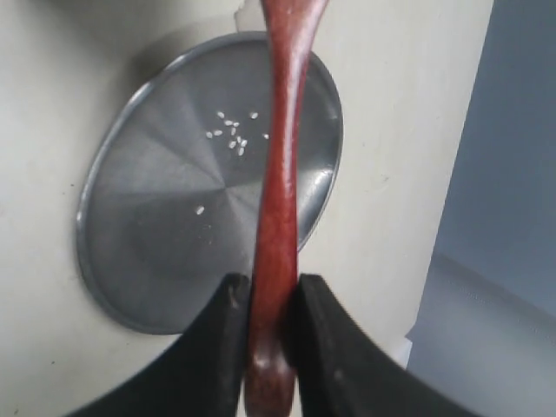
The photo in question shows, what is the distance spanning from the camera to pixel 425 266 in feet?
2.305

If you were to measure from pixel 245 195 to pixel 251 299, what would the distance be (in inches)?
7.55

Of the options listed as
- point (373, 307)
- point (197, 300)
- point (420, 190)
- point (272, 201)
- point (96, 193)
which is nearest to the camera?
point (272, 201)

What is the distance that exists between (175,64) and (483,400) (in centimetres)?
136.9

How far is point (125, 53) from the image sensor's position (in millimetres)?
198

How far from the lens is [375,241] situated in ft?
1.676

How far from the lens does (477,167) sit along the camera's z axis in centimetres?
85.1

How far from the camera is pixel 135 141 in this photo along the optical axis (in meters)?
0.211

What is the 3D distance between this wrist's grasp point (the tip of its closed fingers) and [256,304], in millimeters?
16

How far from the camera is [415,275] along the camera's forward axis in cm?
68.6

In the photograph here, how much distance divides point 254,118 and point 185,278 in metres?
0.116

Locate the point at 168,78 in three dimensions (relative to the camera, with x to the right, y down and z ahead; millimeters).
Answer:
(-51, -53, 204)

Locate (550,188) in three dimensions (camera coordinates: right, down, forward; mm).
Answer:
(486, -4, 769)

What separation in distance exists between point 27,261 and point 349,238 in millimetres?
318

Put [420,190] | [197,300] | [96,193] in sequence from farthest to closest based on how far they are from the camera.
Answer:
[420,190] > [197,300] > [96,193]

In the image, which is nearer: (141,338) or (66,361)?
(66,361)

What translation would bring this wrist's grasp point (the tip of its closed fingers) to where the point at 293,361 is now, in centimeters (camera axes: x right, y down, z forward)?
(0.5, 1.0, -1.4)

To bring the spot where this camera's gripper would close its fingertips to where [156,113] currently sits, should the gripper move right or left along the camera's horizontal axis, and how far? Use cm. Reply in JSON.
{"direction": "left", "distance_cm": 5.9}

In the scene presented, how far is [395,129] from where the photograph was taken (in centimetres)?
42.9

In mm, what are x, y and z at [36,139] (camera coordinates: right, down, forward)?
(-103, -22, 185)

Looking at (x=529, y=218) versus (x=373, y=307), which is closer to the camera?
(x=373, y=307)

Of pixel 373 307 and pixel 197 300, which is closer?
pixel 197 300

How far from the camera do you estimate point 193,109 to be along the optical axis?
0.233 metres

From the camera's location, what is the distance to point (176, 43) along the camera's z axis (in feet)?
0.706

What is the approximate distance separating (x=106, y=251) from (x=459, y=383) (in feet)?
4.333

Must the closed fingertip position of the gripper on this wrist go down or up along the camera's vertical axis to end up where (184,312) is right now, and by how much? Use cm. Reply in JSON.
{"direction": "down", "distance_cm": 5.1}
